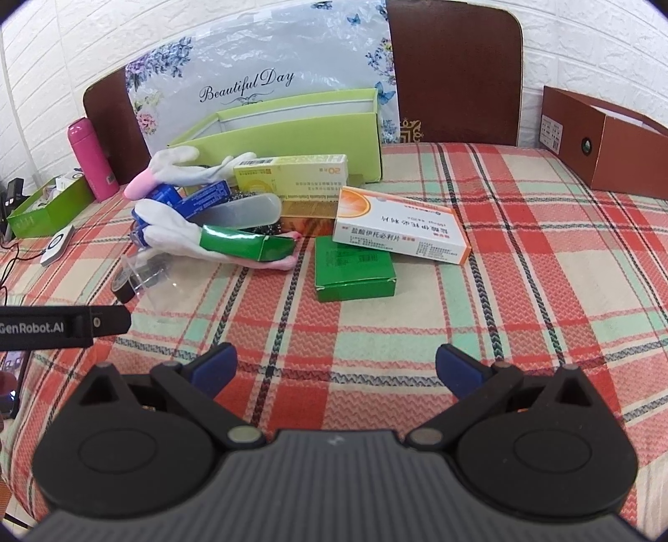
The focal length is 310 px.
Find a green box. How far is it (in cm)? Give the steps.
Position in the image: (349, 272)
Edges: (315, 269), (392, 264)
Apparent span = √((392 - 315)² + (269 - 264)²) = 77 px
Physical span ≈ 5.9 cm
Depth = focal length · physical span / apparent span = 310 · 5.9 / 77 = 23.8 cm
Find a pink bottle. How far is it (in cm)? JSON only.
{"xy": [100, 168], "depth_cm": 49.5}
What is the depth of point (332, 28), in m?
0.353
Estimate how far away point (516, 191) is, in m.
0.319
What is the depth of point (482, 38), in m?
0.328
